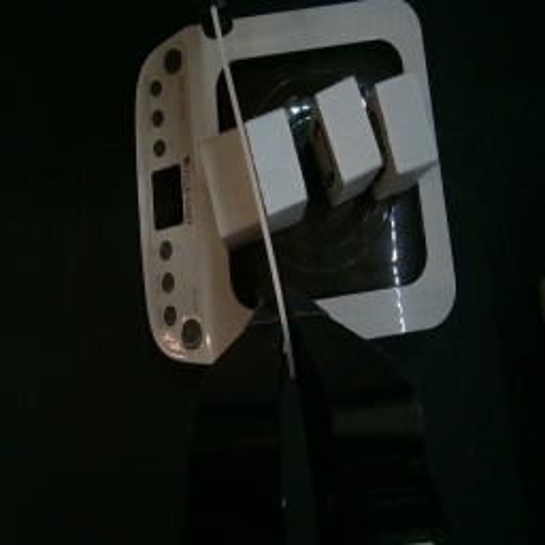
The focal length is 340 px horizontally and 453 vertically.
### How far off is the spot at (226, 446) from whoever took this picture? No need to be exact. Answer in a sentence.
In this image, the depth of the spot at (226, 446) is roughly 3 inches.

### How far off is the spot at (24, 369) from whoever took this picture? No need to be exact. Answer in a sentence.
In this image, the depth of the spot at (24, 369) is roughly 8 inches.

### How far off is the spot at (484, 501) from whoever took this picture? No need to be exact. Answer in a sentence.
In this image, the depth of the spot at (484, 501) is roughly 8 inches.

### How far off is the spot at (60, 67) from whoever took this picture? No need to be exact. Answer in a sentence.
In this image, the depth of the spot at (60, 67) is roughly 9 inches.

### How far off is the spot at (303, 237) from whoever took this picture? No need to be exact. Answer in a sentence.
In this image, the depth of the spot at (303, 237) is roughly 8 inches.

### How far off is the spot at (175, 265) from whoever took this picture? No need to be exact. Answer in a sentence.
In this image, the depth of the spot at (175, 265) is roughly 8 inches.

